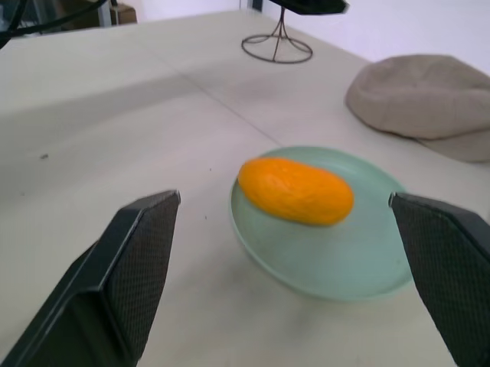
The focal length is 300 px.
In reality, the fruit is 2.2 in wide.
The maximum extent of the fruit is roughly 4.4 in.
